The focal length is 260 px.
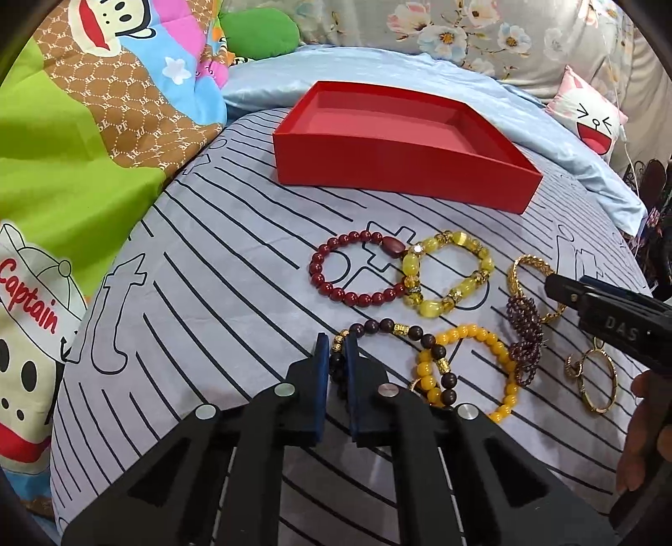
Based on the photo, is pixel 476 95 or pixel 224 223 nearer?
pixel 224 223

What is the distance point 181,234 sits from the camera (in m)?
0.171

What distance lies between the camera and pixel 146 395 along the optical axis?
0.101 metres

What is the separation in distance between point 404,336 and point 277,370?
68mm

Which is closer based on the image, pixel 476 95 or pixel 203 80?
pixel 203 80

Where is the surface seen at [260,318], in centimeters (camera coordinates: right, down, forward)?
(-4.1, 2.5, 13.6)

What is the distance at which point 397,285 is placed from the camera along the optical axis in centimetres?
14.7

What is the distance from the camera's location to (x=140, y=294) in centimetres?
13.7

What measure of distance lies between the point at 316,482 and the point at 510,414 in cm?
10.7

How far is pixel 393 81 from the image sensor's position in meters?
0.396

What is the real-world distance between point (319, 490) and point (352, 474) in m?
0.017

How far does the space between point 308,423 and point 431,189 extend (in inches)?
7.82

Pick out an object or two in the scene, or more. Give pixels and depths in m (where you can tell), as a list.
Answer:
- grey striped bedsheet (201, 294): 0.142 m
- shallow open red cardboard box (402, 168): 0.187 m
- twisted gold bangle (512, 271)
- orange-yellow bead bracelet (500, 348)
- pale yellow chunky-bead bracelet (456, 294)
- dark red bead bracelet (328, 286)

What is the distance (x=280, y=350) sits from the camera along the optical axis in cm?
12.5

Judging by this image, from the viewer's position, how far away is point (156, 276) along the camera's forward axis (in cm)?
14.7

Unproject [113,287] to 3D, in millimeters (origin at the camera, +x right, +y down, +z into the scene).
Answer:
(-164, 11, 138)

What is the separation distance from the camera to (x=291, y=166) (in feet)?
0.635

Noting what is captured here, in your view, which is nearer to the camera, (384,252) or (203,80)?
(384,252)
